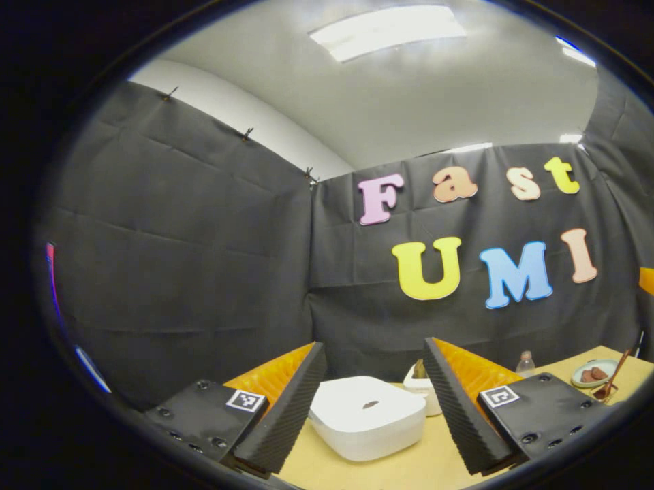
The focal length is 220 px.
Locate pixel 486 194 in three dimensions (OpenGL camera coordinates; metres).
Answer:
(0.843, 0.325, -0.917)

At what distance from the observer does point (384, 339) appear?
0.970m

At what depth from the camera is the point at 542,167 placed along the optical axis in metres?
0.723

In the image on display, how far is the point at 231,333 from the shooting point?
0.887 meters

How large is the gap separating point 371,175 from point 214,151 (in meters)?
1.016

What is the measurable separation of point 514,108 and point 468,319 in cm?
293.2

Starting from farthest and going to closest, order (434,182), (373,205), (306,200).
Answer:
(306,200) > (373,205) > (434,182)

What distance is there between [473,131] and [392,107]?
121.8cm

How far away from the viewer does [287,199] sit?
143.3 centimetres

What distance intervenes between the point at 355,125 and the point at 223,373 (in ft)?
10.280

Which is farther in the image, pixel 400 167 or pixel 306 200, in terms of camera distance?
pixel 306 200

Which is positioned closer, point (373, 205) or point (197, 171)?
point (197, 171)

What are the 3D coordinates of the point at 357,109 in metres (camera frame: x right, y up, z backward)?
(0.285, 1.903, -2.182)

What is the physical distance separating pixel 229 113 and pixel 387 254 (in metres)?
2.065

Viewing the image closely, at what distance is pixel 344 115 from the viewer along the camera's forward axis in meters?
2.310

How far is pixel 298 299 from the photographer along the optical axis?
129.3 centimetres

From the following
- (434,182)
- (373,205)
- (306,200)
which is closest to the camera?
(434,182)

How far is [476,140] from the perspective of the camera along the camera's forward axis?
2266 millimetres

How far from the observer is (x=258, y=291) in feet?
3.562

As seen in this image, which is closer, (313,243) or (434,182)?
(434,182)

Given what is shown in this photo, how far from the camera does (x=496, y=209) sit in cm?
85.9

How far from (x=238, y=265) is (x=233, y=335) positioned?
39.0 centimetres

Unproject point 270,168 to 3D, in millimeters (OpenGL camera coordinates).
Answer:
(-397, 570, -1340)
